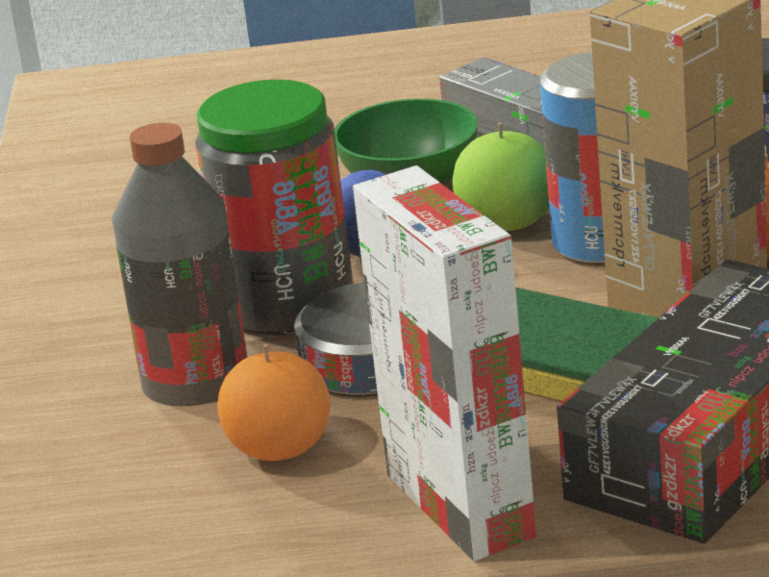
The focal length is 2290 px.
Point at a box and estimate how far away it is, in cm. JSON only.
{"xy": [447, 359], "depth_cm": 113.1}
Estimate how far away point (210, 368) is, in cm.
134.1
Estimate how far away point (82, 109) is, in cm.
175.9
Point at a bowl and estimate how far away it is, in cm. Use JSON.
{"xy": [406, 137], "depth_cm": 161.6}
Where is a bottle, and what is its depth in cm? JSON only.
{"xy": [177, 273], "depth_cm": 130.8}
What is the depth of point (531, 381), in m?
1.316
